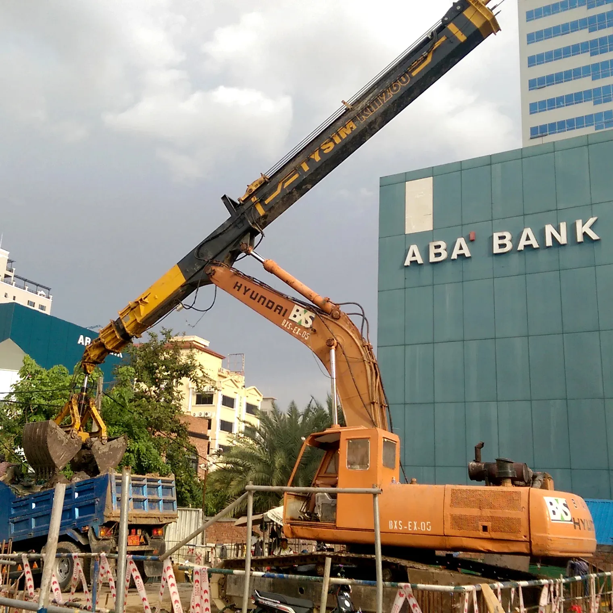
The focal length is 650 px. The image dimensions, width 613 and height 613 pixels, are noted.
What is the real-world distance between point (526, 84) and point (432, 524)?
74770 millimetres

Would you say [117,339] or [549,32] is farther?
[549,32]

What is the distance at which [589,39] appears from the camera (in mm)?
70375

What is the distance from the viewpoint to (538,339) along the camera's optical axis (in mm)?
24734

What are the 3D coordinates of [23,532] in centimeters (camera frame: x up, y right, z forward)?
(-555, -695, 1584)

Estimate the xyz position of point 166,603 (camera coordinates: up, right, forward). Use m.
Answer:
(-6.11, -2.88, 13.29)

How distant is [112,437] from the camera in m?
18.5

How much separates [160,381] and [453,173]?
697 inches

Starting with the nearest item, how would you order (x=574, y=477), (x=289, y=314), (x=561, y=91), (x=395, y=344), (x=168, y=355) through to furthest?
(x=289, y=314) < (x=574, y=477) < (x=395, y=344) < (x=168, y=355) < (x=561, y=91)

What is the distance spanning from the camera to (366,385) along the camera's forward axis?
44.2 feet

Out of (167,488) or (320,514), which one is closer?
(320,514)

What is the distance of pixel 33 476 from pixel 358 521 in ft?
35.2

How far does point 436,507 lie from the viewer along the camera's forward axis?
10516mm

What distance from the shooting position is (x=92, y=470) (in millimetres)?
17062

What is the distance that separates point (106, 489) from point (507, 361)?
1629 centimetres

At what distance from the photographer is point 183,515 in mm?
27188

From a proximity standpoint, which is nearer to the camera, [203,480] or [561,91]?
[203,480]

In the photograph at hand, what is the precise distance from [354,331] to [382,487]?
4015mm

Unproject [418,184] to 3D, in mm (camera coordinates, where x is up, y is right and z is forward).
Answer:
(5406, 4976, 28703)

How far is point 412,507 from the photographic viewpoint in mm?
10695

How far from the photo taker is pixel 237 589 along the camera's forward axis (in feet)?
37.7

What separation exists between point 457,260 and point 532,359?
5.16 m

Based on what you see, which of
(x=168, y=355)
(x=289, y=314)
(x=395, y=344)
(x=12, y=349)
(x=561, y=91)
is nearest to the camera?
(x=289, y=314)
